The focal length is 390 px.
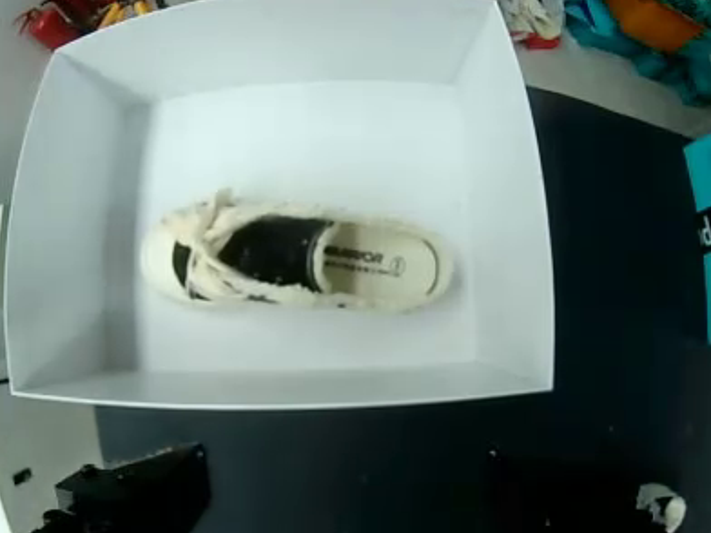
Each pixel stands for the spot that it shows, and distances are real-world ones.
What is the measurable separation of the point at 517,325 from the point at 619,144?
0.321m

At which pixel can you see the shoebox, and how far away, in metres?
[298,73], 0.351 metres

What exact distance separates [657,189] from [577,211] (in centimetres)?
15.7

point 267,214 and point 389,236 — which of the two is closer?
point 267,214

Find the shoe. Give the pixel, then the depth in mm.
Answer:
[298, 260], 275 mm

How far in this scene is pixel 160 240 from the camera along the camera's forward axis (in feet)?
0.952

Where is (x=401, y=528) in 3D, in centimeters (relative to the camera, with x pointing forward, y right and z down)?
(31.5, 4.9, 25.8)

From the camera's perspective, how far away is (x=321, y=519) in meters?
0.314

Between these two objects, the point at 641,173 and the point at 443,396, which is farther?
the point at 641,173

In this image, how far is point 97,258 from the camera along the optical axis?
32.3 centimetres

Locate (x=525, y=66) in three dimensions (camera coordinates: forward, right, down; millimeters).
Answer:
(1287, 674, -828)

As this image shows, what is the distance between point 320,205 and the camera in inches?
13.78

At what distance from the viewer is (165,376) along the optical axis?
0.298 meters

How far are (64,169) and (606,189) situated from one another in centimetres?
56.0

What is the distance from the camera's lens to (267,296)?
0.807 feet

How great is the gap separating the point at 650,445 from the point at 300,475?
428 mm

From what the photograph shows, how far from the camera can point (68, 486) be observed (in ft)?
0.166

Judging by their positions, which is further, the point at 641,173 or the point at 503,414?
the point at 641,173

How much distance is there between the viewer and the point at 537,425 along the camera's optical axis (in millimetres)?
335
